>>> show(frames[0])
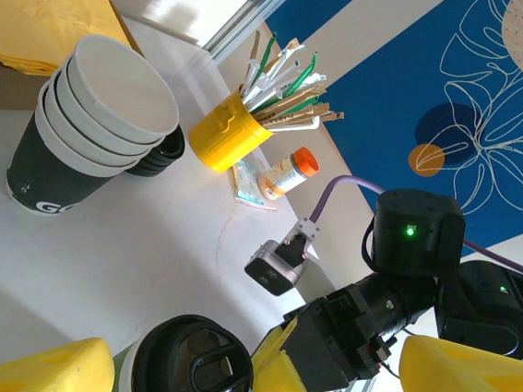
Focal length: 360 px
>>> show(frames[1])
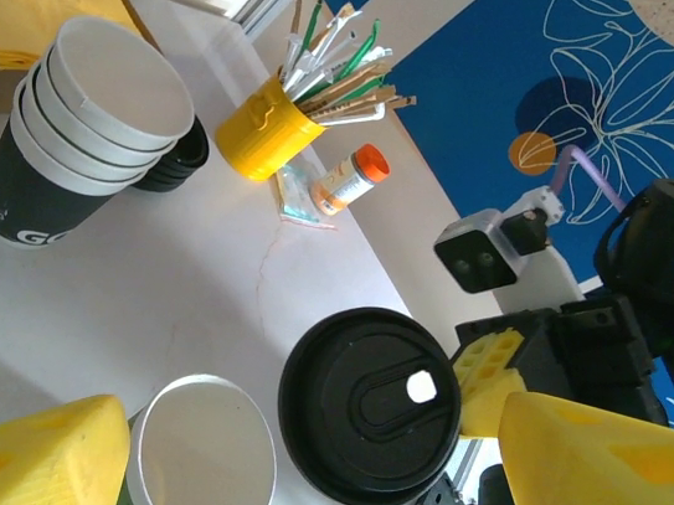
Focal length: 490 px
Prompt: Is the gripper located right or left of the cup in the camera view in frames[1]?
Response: Right

